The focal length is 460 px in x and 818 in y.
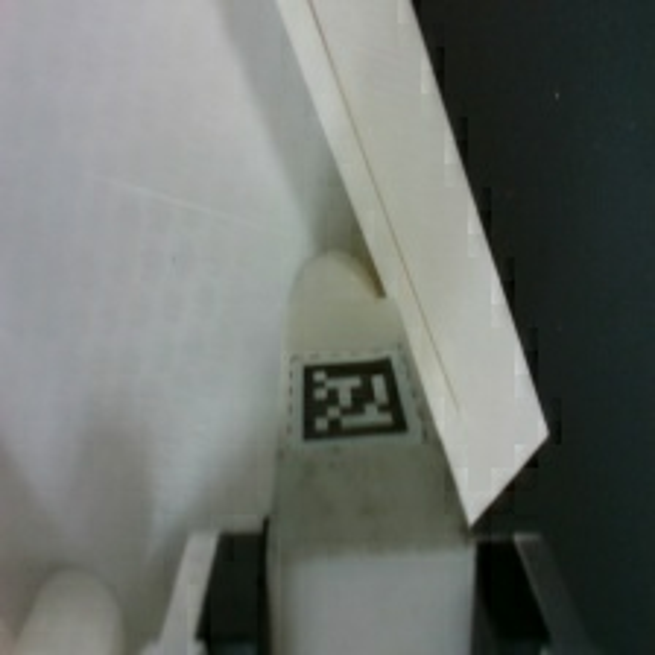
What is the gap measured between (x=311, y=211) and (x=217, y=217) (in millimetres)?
30

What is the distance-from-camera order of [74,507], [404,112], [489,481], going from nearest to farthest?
[404,112] → [489,481] → [74,507]

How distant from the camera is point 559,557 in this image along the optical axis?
0.612ft

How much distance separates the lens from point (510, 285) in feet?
0.534

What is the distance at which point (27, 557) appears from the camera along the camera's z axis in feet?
0.548

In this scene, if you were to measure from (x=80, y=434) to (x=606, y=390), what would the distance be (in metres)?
0.190

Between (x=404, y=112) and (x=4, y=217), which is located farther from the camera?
(x=4, y=217)

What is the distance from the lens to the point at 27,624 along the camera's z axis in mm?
156

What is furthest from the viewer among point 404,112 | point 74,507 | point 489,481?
point 74,507

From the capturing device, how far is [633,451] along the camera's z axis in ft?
0.588

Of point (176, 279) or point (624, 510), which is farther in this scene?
point (624, 510)

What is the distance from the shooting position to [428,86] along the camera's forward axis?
0.394 ft

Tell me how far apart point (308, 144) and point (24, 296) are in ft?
0.315

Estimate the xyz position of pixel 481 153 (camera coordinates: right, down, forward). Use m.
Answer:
(0.049, -0.031, 0.153)

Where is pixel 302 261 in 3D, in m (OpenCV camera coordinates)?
(-0.010, -0.011, 0.153)

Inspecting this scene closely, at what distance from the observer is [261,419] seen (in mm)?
163

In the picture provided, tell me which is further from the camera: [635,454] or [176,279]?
[635,454]

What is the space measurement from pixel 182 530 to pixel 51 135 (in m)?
0.086

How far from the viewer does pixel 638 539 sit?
18.7 centimetres

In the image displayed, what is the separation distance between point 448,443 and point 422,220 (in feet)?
0.132

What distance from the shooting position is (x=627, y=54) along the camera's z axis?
0.494 feet

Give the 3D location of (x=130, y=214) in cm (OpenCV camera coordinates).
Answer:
(-6.4, -1.9, 14.7)

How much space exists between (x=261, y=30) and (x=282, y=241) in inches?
1.45
